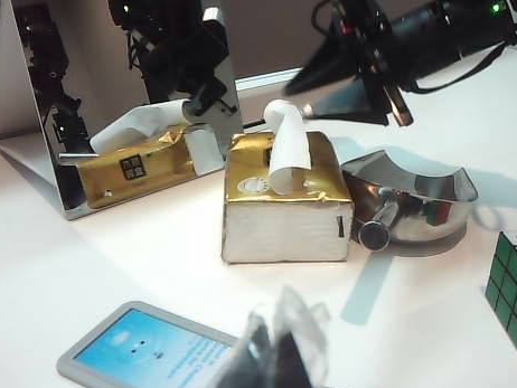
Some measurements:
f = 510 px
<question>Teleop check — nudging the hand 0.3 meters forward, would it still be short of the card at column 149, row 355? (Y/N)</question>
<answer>N.</answer>
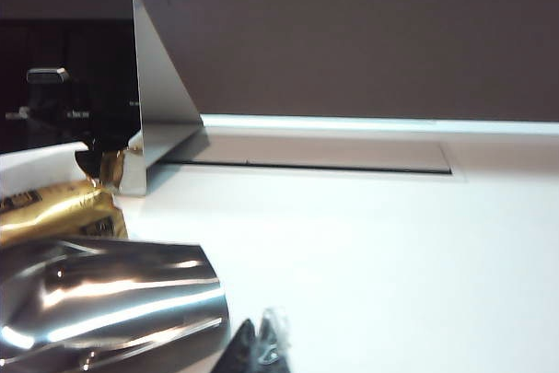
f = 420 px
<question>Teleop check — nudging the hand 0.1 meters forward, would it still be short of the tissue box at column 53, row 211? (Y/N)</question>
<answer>Y.</answer>
